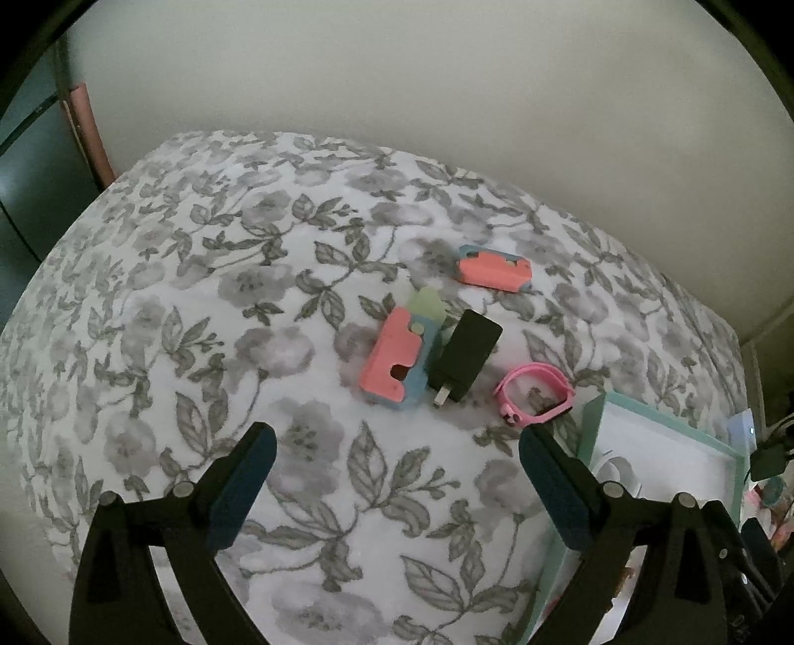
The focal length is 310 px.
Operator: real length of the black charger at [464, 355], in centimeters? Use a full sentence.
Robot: The longest measurement of the black charger at [464, 355] is around 6.7 cm.
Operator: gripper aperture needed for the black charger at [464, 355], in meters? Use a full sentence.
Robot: A gripper closing on the black charger at [464, 355] needs an opening of about 0.031 m.
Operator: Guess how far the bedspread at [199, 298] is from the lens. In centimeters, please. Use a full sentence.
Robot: In this image, the depth of the bedspread at [199, 298] is roughly 24.6 cm.
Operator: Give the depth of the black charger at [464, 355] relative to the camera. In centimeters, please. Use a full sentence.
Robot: The range from the camera to the black charger at [464, 355] is 19.6 cm.
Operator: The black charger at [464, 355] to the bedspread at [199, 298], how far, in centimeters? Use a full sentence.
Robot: The distance from the black charger at [464, 355] to the bedspread at [199, 298] is 24.3 cm.
